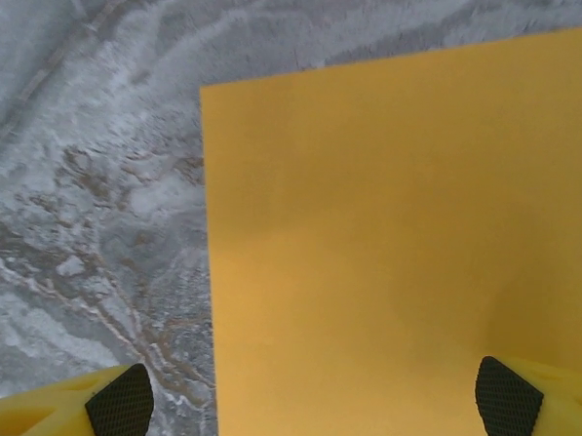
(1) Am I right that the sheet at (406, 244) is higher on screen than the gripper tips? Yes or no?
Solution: yes
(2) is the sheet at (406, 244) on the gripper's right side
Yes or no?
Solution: yes
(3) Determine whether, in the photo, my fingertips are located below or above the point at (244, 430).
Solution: above
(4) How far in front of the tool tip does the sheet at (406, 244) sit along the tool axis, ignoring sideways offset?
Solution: 27 mm
